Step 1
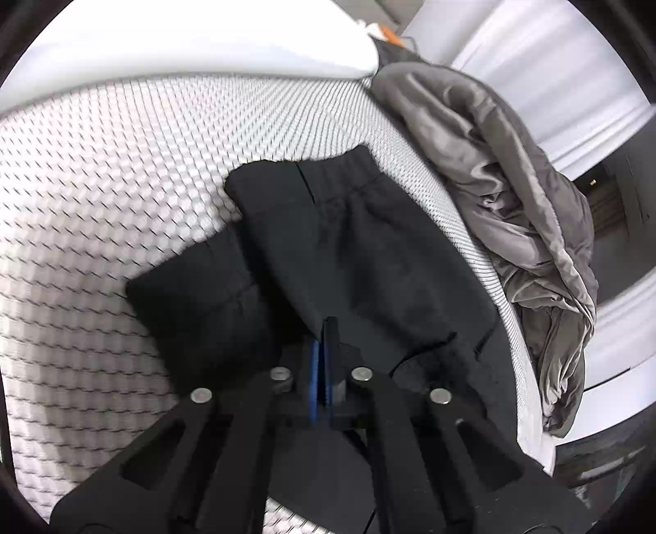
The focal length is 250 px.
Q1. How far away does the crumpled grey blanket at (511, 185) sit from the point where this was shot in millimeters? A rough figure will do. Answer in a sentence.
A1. Relative to the camera, the crumpled grey blanket at (511, 185) sits at a depth of 396 mm.

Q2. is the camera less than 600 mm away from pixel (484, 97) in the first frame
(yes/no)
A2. Yes

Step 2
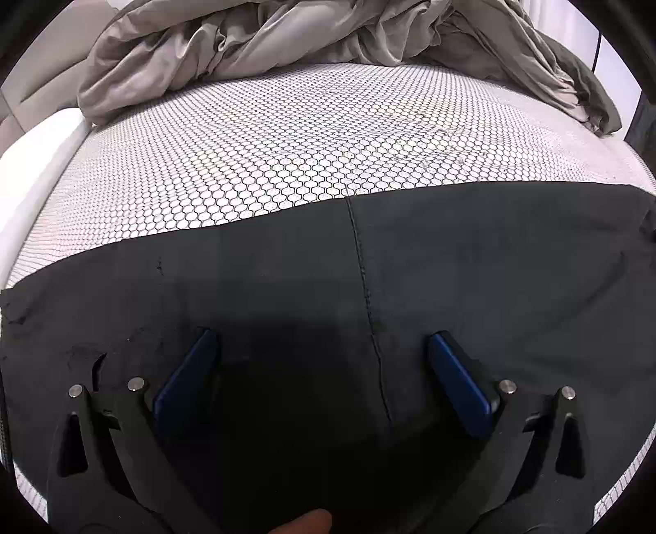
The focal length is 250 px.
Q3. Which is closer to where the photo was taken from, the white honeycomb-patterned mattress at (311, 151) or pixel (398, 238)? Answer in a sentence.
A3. Comparing how far the white honeycomb-patterned mattress at (311, 151) and pixel (398, 238) are from the camera, the nearer is pixel (398, 238).

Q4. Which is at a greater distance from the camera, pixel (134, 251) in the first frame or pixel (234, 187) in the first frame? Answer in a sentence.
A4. Of pixel (134, 251) in the first frame and pixel (234, 187) in the first frame, the more remote from the camera is pixel (234, 187) in the first frame.

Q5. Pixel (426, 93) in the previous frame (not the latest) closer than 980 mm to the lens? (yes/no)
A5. Yes

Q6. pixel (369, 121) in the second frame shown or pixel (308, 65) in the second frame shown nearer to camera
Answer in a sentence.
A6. For pixel (369, 121) in the second frame shown versus pixel (308, 65) in the second frame shown, closer to the camera is pixel (369, 121) in the second frame shown.

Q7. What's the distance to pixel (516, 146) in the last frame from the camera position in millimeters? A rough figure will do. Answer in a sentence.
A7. Seen from the camera, pixel (516, 146) in the last frame lies at a depth of 254 mm.

